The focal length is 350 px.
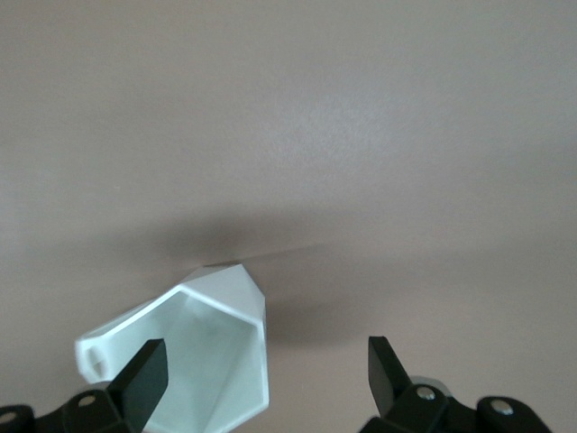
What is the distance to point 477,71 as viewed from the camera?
0.252m

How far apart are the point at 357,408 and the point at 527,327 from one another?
150 mm

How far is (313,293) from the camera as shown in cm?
26.9

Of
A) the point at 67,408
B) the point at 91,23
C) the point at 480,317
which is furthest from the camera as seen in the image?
the point at 480,317

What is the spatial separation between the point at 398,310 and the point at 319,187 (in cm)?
11.4

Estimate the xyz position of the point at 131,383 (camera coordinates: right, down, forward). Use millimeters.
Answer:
(-54, 56, 117)

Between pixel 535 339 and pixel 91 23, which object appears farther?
pixel 535 339

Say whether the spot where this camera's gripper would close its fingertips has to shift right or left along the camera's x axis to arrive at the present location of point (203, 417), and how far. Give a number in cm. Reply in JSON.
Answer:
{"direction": "left", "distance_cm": 4.0}

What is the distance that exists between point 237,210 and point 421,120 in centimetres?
15.1

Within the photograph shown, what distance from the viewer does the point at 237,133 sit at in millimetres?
256

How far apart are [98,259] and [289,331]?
157 mm

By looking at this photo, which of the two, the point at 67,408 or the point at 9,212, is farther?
the point at 9,212

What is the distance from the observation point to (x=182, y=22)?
0.809 ft

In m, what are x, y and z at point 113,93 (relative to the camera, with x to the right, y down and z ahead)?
(-0.129, -0.091, 0.252)

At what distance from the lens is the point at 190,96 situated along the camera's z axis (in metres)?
0.252

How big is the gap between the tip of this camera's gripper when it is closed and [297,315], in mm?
109

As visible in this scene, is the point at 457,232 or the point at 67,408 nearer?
the point at 67,408

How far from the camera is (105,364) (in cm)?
19.5

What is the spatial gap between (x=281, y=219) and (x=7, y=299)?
0.726ft

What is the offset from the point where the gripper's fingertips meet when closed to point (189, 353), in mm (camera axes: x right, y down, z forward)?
(-60, 35, 80)

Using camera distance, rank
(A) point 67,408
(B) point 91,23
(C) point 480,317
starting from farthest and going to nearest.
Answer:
(C) point 480,317
(B) point 91,23
(A) point 67,408

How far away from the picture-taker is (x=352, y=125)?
256 millimetres

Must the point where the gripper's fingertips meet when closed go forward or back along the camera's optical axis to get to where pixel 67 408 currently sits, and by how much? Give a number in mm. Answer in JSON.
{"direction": "back", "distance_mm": 63}

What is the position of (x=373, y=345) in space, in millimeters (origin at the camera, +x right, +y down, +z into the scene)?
(33, 51, 139)

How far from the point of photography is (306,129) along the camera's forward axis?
0.256 metres

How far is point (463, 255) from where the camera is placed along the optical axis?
0.875 feet

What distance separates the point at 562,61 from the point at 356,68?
0.150 meters
